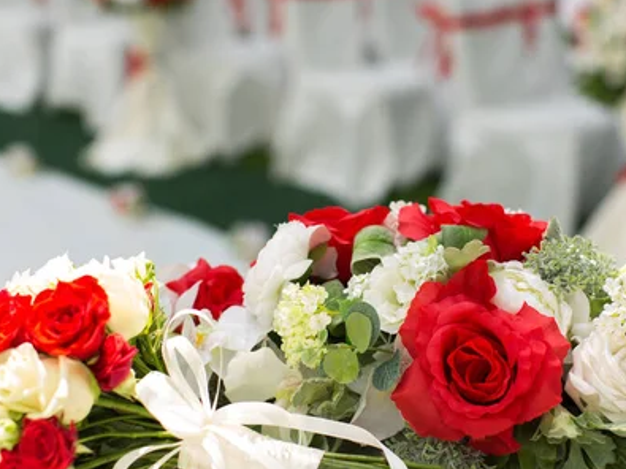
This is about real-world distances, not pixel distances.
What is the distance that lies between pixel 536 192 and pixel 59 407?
3.74m

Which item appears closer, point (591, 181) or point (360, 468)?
point (360, 468)

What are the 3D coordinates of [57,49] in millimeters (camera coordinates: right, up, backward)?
(-1716, 1242, -7348)

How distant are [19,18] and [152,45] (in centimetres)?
215

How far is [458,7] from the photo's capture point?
472 centimetres

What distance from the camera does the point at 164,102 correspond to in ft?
20.2

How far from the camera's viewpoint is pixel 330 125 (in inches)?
224

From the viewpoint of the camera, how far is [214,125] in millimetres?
6320

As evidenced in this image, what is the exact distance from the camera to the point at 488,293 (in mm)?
1165

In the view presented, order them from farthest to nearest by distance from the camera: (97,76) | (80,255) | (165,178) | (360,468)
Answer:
(97,76), (165,178), (80,255), (360,468)

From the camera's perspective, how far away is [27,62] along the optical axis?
7.72 metres

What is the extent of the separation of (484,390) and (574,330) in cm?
16

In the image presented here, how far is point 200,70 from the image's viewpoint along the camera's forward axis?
6.32m

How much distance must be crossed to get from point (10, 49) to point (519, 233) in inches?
277

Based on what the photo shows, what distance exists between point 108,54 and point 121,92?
0.26m

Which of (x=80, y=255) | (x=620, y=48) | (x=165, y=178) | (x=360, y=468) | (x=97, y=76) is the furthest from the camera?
(x=97, y=76)

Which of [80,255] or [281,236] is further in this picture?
[80,255]

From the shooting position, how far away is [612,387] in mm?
1138

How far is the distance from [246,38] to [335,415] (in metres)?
5.84

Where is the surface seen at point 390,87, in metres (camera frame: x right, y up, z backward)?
(0.40, 0.75, -5.47)

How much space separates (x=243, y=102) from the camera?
6340 millimetres

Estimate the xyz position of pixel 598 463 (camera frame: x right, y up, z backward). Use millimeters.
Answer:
(309, -248, -1149)
